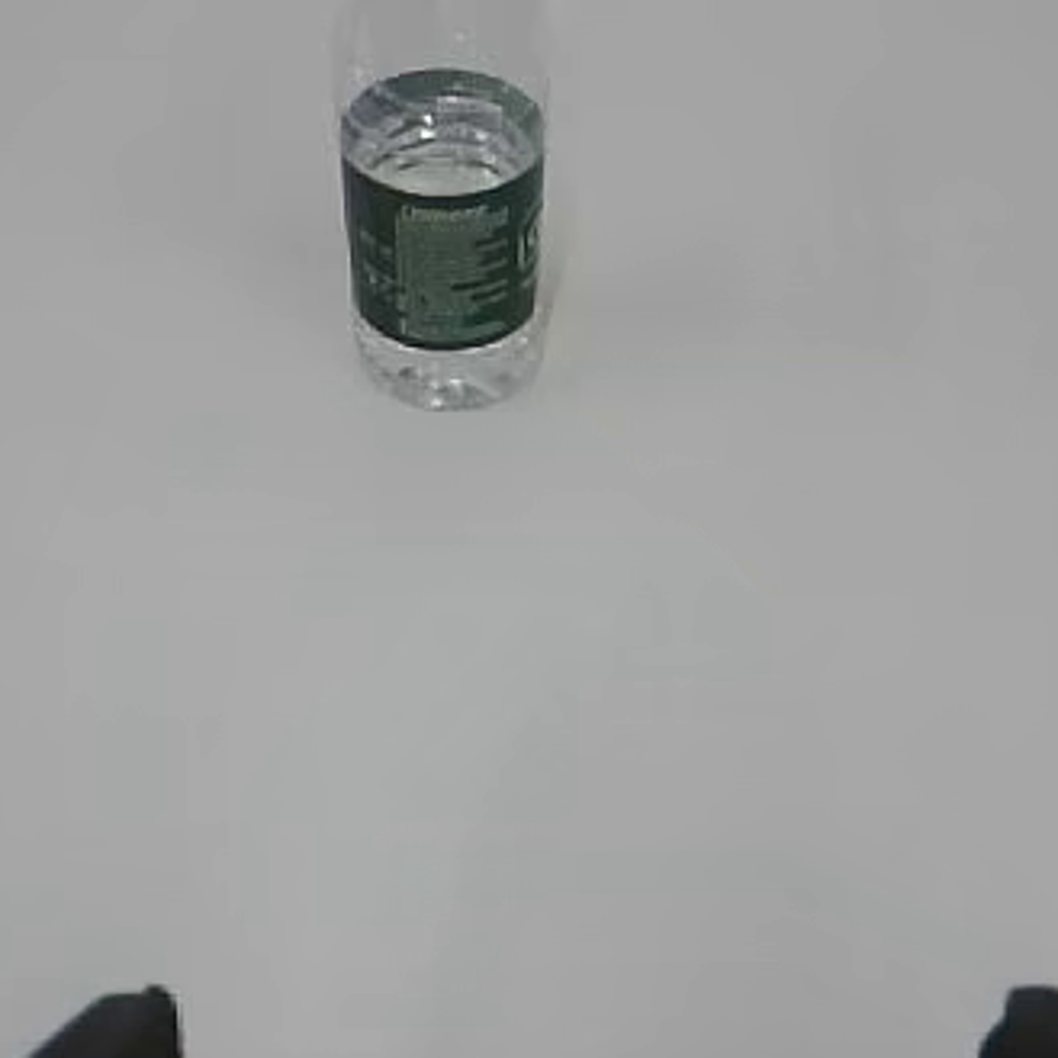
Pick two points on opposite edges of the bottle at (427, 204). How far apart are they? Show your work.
Actual span ≈ 5.5 cm
Edge pixels: (345, 204), (541, 204)
Apparent span = 541 - 345 = 196 px
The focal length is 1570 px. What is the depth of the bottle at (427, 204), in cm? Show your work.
Distance = focal length * actual span / apparent span = 1570 * 5.5 / 196 = 44.1 cm
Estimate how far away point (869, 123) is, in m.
0.598
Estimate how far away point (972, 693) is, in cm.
43.7
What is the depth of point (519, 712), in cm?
42.4
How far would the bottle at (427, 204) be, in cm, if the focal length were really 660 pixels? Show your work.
Distance = focal length * actual span / apparent span = 660 * 5.5 / 196 = 18.5 cm
